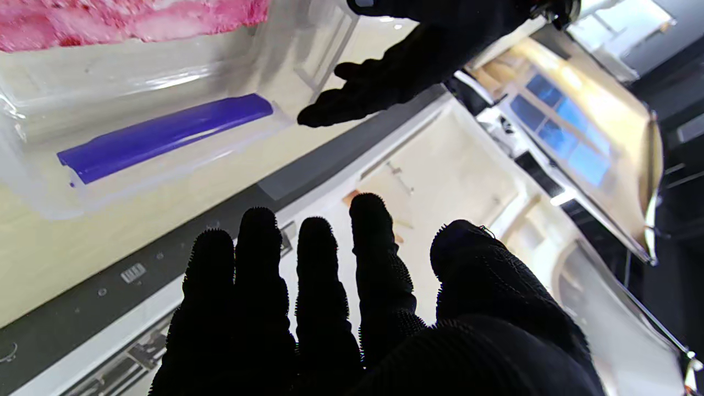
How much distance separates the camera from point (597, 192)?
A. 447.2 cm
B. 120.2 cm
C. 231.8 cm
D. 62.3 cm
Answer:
B.
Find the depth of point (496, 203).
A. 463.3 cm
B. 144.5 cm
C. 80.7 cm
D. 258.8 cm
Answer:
C.
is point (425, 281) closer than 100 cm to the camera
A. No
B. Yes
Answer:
B.
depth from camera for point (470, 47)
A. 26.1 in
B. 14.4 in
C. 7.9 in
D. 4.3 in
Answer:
C.
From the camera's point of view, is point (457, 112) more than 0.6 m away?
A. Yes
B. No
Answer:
A.
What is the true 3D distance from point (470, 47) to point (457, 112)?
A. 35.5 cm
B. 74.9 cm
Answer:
B.
